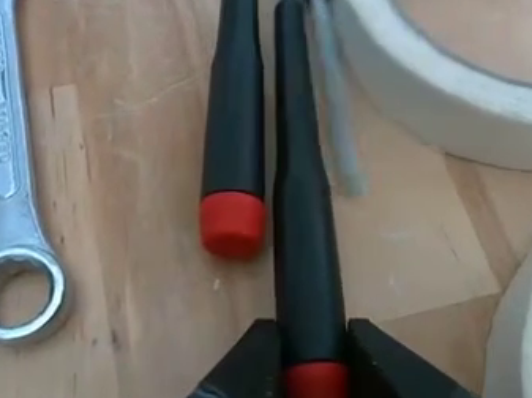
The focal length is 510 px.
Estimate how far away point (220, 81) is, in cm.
10.6
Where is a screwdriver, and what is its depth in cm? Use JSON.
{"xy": [308, 278], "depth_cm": 9.2}
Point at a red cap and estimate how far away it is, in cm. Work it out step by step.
Location: (231, 214)
Opposite edges: (232, 191), (232, 258)
Size in pixels = 258 - 191 = 67 px
Physical size ~ 1.2 cm
Distance from the camera = focal length * physical size / size in pixels = 510 * 1.2 / 67 = 9.1 cm
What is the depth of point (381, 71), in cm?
10.7
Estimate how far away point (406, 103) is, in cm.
10.6
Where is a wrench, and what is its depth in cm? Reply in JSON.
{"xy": [18, 251], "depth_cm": 9.4}
